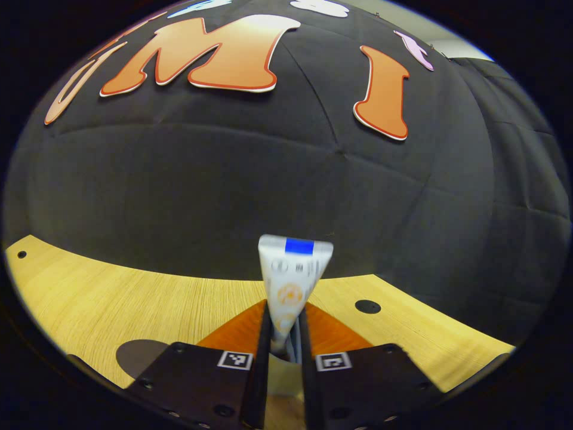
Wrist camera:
Looking at this photo, is the spot at pixel x=342, y=276 farther from the camera than the spot at pixel x=215, y=105? (Y/N)
Y

Looking at this photo, what's the depth of the spot at pixel x=297, y=87?
~28.8 cm

What's the camera depth reading for the spot at pixel x=173, y=171?
~28.2 cm

I'd like the distance from the camera to the spot at pixel x=325, y=197.
~38.4 cm

